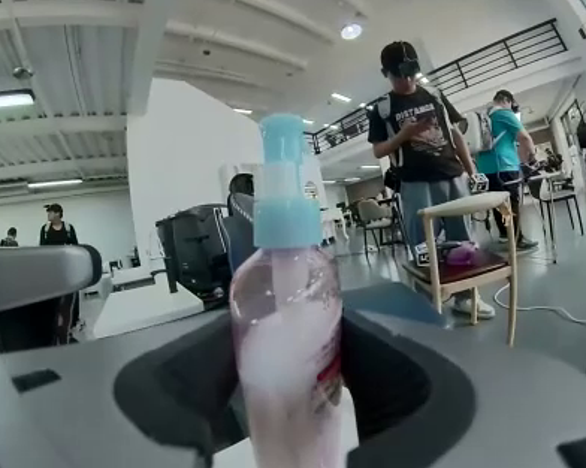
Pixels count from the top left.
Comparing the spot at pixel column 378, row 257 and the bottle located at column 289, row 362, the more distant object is the spot at pixel column 378, row 257.
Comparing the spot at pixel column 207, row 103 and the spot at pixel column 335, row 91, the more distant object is the spot at pixel column 335, row 91.
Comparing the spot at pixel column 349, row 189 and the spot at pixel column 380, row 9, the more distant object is the spot at pixel column 349, row 189.
